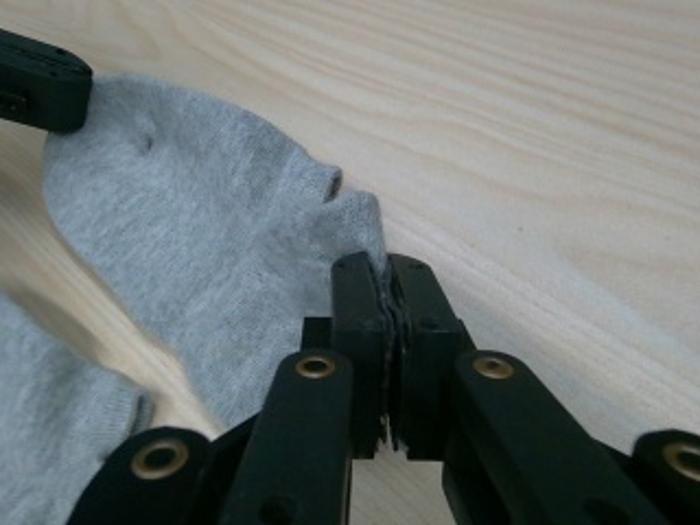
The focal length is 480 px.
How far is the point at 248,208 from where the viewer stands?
0.16 m

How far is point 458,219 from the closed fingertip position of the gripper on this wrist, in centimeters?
5.9

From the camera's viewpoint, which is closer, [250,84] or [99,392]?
[99,392]

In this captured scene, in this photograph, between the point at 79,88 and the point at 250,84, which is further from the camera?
the point at 250,84

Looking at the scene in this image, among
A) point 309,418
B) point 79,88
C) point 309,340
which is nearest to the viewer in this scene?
point 309,418

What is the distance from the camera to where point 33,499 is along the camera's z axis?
139 millimetres

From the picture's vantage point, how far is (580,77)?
0.573 ft

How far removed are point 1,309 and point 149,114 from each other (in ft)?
0.27

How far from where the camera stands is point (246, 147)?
15.9 cm

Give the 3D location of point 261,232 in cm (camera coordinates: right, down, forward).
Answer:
(-2.8, -0.9, 15.1)

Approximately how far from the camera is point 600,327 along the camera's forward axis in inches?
5.34

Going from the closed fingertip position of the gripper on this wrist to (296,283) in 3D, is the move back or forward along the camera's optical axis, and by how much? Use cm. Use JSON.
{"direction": "forward", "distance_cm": 2.5}

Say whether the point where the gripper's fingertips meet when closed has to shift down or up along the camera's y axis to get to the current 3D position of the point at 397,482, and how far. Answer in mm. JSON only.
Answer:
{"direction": "down", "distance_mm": 50}

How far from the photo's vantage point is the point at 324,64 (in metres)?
0.20

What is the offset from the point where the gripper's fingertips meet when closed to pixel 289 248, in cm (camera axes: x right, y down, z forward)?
(-2.3, -1.3, 2.9)

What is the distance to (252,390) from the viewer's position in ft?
0.42

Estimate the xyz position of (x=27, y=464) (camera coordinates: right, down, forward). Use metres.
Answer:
(-0.098, 0.061, 0.139)

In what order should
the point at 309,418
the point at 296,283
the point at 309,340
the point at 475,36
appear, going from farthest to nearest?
the point at 475,36 > the point at 296,283 > the point at 309,340 > the point at 309,418

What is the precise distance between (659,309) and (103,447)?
16.5cm

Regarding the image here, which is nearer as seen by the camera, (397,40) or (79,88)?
(79,88)

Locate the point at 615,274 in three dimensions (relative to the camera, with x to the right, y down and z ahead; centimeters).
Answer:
(7.8, 0.4, 14.1)

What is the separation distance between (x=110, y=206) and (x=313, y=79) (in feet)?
0.31

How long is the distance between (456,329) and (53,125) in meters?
0.17

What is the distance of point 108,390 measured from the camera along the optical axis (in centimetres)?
14.5

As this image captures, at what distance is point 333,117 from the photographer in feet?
0.61

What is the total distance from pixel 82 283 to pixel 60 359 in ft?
0.13
